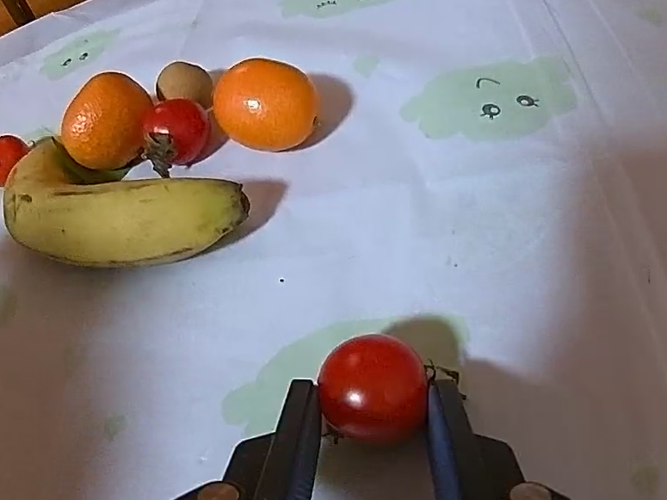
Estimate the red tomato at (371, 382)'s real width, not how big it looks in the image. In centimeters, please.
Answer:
2.4cm
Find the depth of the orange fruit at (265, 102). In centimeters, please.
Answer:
17.7cm
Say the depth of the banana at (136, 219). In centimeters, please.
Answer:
15.5cm
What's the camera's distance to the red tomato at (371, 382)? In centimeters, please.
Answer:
10.9cm
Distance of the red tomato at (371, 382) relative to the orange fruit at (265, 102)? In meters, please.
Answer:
0.111m
